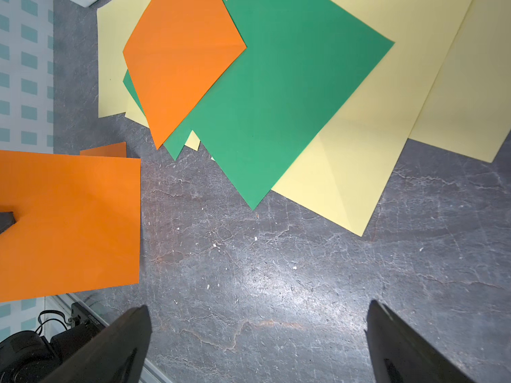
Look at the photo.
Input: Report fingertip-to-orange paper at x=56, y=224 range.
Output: 37.8 centimeters.
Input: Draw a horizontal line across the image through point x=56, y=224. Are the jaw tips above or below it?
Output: Below.
